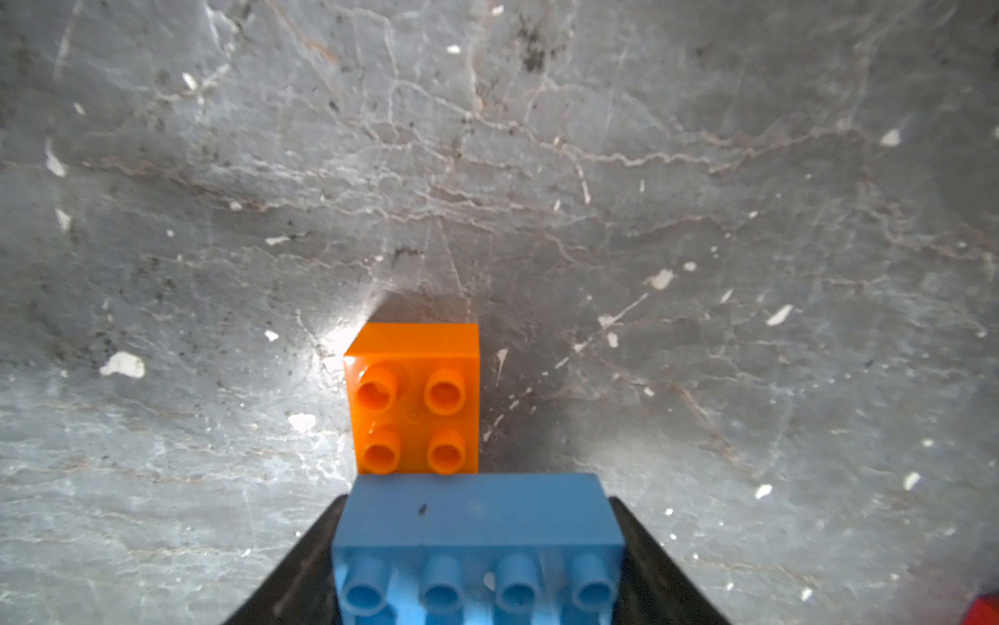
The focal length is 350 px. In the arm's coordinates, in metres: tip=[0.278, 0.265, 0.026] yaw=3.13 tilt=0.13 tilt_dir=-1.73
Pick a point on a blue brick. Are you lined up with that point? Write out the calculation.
Blue brick: pixel (475, 519)
Going straight down, the gripper lands at: (485, 513)
Error right in the picture ≈ -0.002 m
Error up in the picture ≈ 0.016 m
Picture right, in the arm's axes = (cos(yaw), sin(yaw)) = (cos(3.13), sin(3.13)) = (-1.000, 0.012)
Picture up, in the arm's axes = (-sin(yaw), cos(yaw)) = (-0.012, -1.000)
Move = error right · picture right + error up · picture up = -0.002 · (-1.000, 0.012) + 0.016 · (-0.012, -1.000) = (0.002, -0.016) m
Target = tip + move = (0.278, 0.265) + (0.002, -0.016) = (0.280, 0.249) m
Length of the move = √(0.002² + (-0.016)²) = 0.016 m
Lined up (within 0.02 m)? 0.016 < 0.02, so yes
